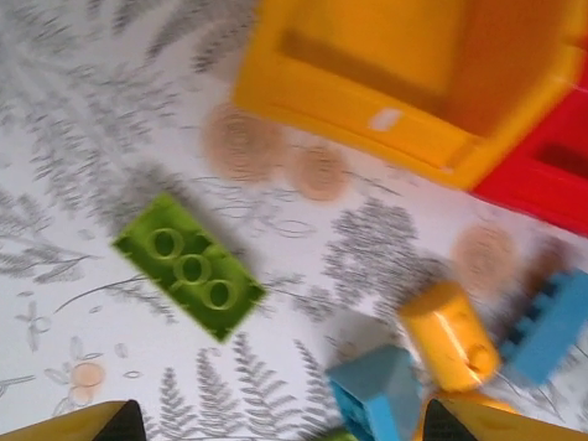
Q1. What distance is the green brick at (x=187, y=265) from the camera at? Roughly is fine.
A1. around 0.20 m

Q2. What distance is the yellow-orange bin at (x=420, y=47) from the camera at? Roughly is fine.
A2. around 0.26 m

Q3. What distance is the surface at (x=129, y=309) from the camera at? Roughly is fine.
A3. around 0.22 m

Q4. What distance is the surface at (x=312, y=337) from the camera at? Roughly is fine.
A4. around 0.24 m

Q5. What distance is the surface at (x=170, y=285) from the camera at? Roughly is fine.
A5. around 0.20 m

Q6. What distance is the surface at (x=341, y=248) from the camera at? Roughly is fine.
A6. around 0.25 m

